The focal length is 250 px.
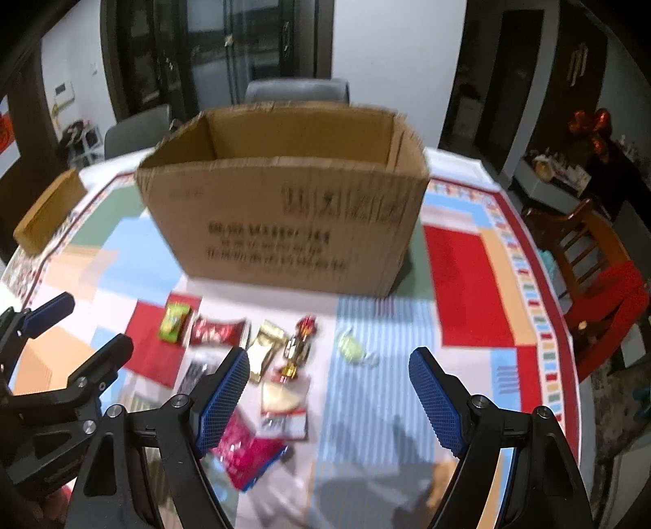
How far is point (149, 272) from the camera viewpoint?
0.267m

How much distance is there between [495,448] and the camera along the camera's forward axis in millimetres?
48

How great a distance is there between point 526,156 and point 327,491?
253.2 cm

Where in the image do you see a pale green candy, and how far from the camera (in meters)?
[351, 346], 0.216 meters

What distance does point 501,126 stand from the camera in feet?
6.139

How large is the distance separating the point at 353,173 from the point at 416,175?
0.038 metres

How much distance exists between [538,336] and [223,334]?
35.6 centimetres

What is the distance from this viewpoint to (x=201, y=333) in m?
0.208

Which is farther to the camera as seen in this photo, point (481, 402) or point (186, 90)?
point (186, 90)

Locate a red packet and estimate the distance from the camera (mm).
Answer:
(218, 332), 208 mm

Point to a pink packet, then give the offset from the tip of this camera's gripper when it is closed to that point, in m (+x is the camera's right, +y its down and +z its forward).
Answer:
(248, 452), offset (-0.060, 0.089, 0.016)

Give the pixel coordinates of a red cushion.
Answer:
(616, 293)

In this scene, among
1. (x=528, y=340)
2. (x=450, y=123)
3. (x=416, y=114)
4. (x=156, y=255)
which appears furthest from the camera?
(x=450, y=123)

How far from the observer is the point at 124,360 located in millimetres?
107

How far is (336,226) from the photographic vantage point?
6.85 inches

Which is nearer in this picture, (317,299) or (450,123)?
(317,299)

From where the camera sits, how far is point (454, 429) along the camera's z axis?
6.4 cm

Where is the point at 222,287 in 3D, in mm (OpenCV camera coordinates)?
(-116, 9, 257)

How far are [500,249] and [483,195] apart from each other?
0.155 meters

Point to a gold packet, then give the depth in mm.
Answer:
(267,346), 213 mm

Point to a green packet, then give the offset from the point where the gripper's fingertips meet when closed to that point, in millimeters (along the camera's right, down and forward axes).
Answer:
(174, 322), offset (-158, 6, 88)

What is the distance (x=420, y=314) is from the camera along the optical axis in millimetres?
245

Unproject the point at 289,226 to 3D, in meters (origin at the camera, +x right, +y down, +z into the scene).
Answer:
(-0.029, -0.039, 0.179)
